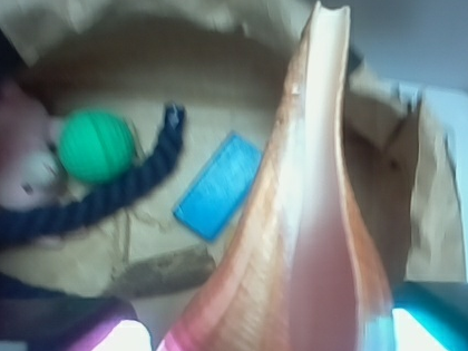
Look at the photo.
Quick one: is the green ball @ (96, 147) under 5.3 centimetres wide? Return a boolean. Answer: True
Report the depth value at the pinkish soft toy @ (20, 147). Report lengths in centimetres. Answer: ~17.3 centimetres.
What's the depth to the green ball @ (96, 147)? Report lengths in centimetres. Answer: ~18.0 centimetres.
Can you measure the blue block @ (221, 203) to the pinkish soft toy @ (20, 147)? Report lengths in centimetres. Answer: ~10.7 centimetres.
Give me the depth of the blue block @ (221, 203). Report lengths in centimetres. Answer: ~21.4 centimetres.
